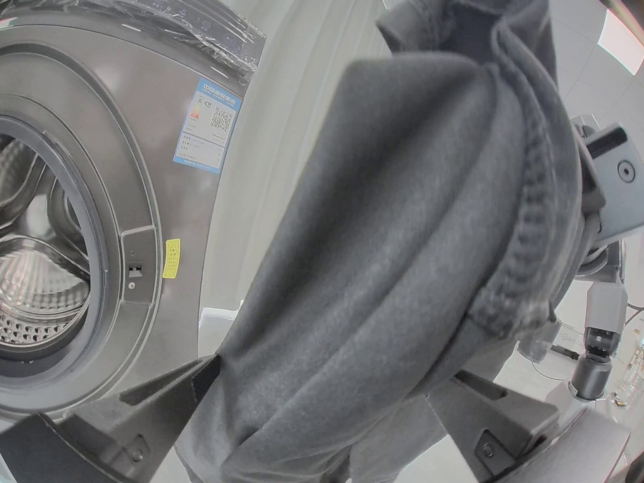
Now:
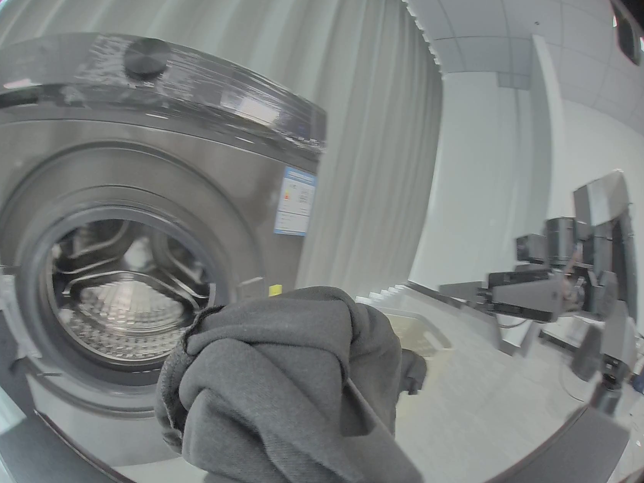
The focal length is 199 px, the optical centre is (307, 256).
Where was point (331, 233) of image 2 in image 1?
[273, 211]
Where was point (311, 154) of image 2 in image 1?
[236, 70]
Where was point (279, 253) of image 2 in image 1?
[180, 194]
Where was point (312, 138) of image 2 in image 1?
[242, 54]
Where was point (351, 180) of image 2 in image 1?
[298, 155]
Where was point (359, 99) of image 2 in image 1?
[314, 73]
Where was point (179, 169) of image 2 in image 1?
[65, 68]
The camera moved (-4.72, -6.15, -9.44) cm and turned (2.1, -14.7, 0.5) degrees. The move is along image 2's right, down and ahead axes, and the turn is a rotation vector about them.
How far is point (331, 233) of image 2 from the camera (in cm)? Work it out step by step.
In image 1: (273, 211)
Lens distortion: small
With the camera's turn undone = (273, 211) rotated by (-2.1, 14.7, -0.5) degrees = (324, 219)
Shift in y = 219 - 233 = -14 px
Pixels from centre = 219 - 256 = -37 px
Depth = (focal length * move down - pixels from centre * move ahead) / shift = (199 * (-6.15) - (-37) * (-9.44)) / (-14) = (-1223.85 - 349.28) / (-14) = -1573.13 / (-14) = 112.4 cm
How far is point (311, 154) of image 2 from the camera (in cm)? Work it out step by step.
In image 1: (236, 70)
Lens distortion: too large to triangulate
Depth by eye: about 31.2 cm
